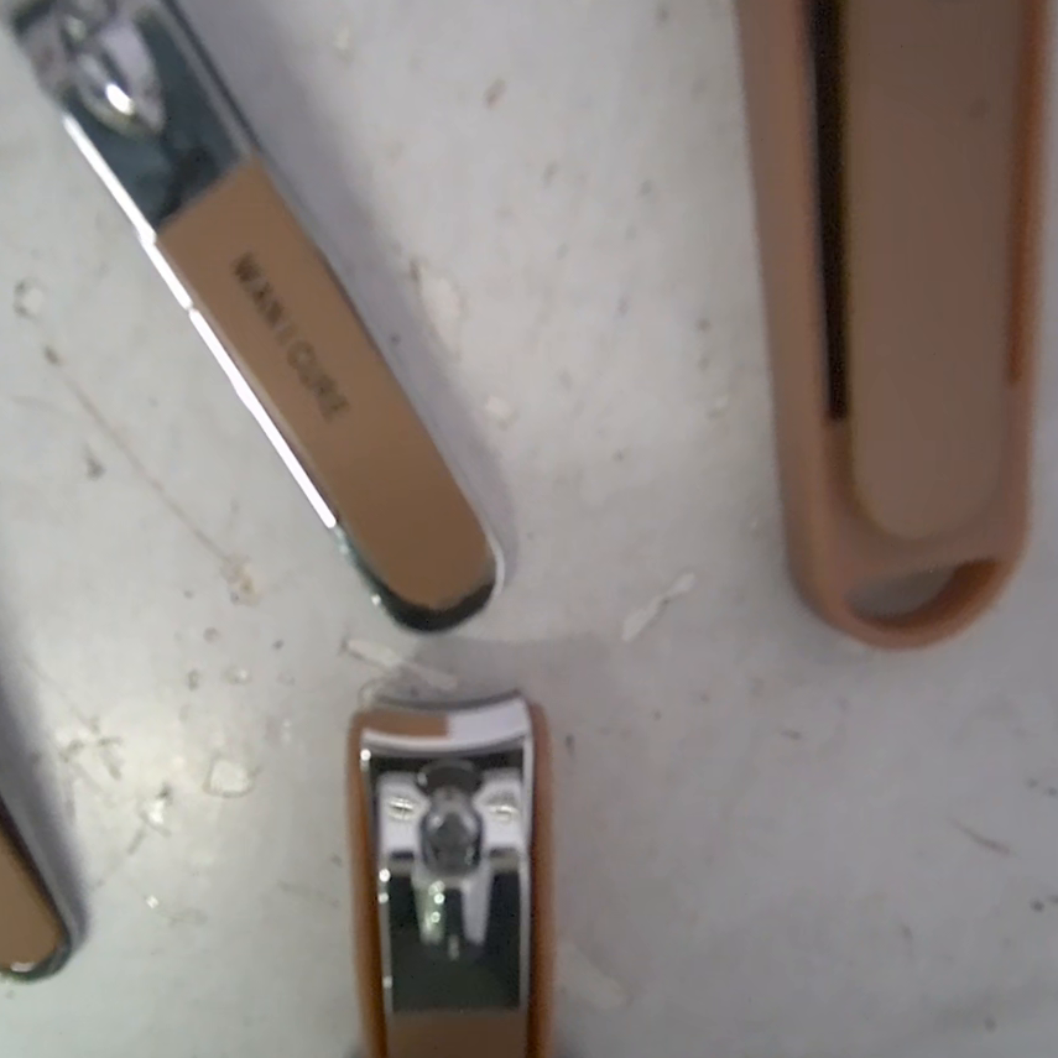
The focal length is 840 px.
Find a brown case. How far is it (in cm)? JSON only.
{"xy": [892, 21], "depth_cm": 5.6}
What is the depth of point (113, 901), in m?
0.090
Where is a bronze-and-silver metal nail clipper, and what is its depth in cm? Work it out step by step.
Position in the image: (125, 72)
Edges: (194, 327), (321, 252)
Size in the image = √((321 - 194)² + (327 - 252)²) = 147 px
Real size ≈ 1.1 cm
Distance = focal length · real size / size in the image = 840 · 1.1 / 147 = 6.3 cm
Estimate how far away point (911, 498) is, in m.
0.068
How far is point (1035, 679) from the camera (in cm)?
8.1
